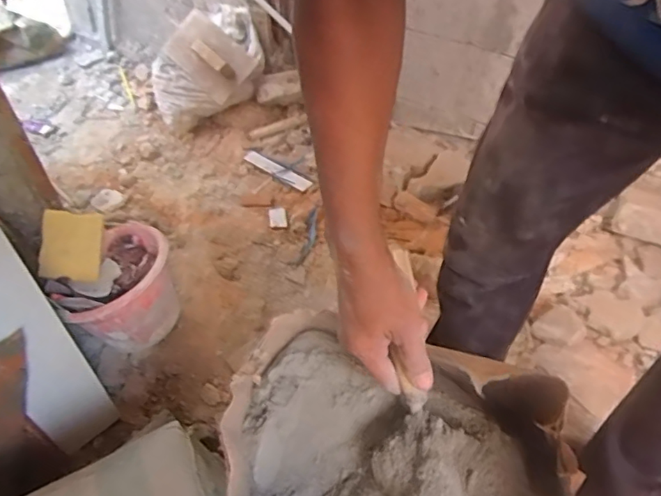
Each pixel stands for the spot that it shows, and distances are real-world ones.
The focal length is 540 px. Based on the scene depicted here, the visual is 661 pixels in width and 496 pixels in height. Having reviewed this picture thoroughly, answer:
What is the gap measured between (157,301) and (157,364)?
0.413 feet

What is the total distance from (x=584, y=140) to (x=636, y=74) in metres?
0.090

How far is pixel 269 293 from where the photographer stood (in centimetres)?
115.5

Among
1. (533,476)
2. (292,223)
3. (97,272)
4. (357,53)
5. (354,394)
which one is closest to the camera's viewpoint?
(357,53)

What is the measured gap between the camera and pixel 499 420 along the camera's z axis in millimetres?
513

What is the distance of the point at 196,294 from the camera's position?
1144 millimetres

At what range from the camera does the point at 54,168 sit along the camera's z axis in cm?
150.4

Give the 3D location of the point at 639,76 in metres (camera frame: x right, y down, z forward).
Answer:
(0.265, -0.147, 0.483)

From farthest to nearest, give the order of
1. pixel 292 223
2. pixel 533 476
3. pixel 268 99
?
pixel 268 99, pixel 292 223, pixel 533 476

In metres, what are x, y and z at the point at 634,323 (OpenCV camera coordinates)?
(0.601, 0.150, 1.112)

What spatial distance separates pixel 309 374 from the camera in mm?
546

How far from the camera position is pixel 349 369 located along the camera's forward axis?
0.543m

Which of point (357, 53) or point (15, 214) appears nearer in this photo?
point (357, 53)

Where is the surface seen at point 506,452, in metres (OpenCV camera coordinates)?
(0.151, 0.177, 0.479)

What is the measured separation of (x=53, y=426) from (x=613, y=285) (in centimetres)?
110.4

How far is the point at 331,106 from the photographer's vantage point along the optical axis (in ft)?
1.357

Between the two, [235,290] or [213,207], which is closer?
[235,290]

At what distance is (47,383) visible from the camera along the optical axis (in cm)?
82.8

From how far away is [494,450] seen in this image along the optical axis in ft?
1.562

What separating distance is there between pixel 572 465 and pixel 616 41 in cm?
35.8

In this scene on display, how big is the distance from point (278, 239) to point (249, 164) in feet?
1.012

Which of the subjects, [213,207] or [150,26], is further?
[150,26]

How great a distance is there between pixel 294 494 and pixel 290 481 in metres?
0.014
